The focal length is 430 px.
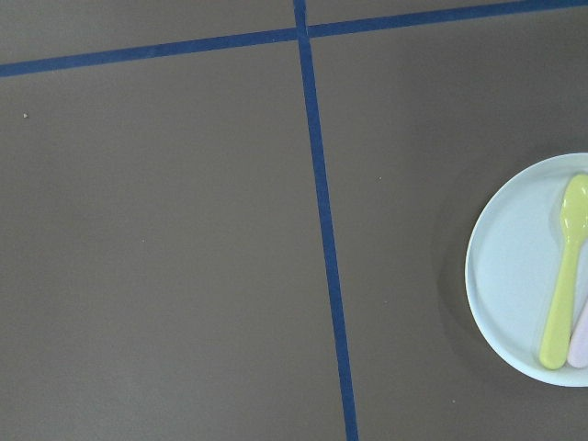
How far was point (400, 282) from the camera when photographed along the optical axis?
0.357 metres

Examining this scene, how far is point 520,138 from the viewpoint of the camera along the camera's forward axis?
354mm

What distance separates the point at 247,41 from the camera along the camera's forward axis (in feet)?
1.140

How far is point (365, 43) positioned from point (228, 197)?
0.553 ft

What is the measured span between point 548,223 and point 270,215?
0.230 m

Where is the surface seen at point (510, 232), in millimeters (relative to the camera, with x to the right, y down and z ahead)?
(178, 8, 352)

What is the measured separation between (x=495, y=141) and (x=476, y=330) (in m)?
0.159

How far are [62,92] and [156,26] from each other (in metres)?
0.094

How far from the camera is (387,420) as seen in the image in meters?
0.361

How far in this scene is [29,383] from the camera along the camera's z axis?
0.358 metres

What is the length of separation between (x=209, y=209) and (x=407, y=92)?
0.619ft

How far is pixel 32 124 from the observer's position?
34.9cm

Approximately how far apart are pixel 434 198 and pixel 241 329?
0.194m

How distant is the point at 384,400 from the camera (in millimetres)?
360

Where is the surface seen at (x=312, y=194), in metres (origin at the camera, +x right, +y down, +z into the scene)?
(0.015, -0.024, 0.353)

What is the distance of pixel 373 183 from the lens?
354 millimetres

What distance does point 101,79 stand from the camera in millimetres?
348

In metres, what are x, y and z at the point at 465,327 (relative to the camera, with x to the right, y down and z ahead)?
(0.144, 0.088, 0.359)
